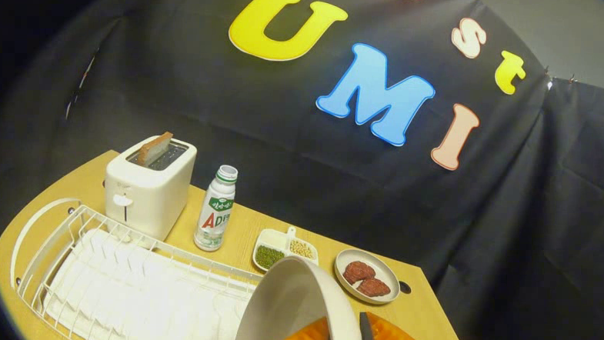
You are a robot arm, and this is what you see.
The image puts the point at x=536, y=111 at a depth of 85 centimeters.
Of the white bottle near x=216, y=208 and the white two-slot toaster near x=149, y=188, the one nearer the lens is the white two-slot toaster.
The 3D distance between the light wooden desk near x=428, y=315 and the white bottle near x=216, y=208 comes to 59 centimeters.
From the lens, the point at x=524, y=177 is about 82 centimeters away.
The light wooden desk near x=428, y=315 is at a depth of 48 centimeters.
